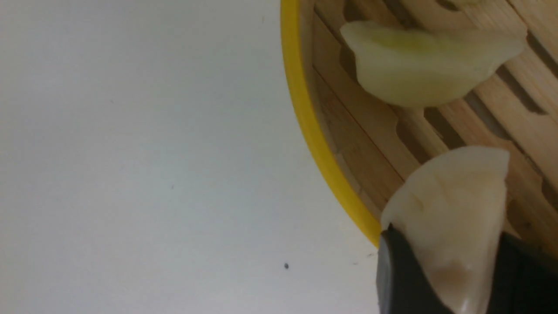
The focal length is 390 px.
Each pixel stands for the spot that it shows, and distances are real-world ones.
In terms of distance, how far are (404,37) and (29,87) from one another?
20.5 cm

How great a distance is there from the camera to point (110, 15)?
0.205m

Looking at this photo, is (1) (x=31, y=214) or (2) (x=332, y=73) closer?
(2) (x=332, y=73)

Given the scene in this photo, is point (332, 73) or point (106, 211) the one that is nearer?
point (332, 73)

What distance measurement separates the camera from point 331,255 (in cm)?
18.9

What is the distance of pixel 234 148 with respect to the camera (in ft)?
0.645

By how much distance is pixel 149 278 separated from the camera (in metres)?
0.218

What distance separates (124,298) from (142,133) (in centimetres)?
9.4

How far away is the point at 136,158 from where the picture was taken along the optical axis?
0.212m

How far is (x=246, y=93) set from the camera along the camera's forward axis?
0.191 metres

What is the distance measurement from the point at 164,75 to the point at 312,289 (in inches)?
5.11

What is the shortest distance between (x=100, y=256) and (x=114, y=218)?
25mm

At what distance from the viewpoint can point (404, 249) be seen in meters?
0.098

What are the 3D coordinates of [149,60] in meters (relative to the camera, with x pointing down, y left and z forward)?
(-0.053, 0.070, 0.202)

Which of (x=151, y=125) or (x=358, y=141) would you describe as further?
(x=151, y=125)

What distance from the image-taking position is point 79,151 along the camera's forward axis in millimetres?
221

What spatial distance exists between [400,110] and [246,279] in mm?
112

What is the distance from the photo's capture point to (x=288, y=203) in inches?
7.58

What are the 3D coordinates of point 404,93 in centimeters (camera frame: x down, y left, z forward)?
(-2.9, -4.7, 16.0)

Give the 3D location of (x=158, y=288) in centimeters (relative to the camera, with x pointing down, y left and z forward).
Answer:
(6.7, 7.0, 21.7)

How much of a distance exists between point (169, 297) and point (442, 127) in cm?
16.3
